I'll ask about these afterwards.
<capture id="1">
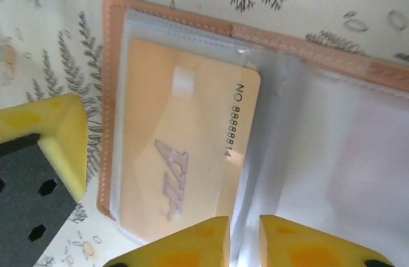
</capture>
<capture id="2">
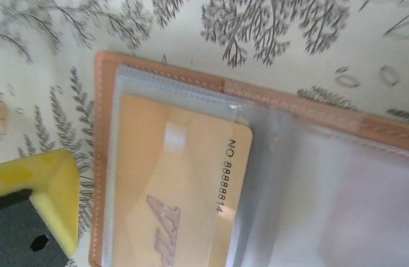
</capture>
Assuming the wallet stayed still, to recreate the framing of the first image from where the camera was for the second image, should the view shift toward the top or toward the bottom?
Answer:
toward the bottom
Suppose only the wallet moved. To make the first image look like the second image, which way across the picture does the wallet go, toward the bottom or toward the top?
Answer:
toward the bottom
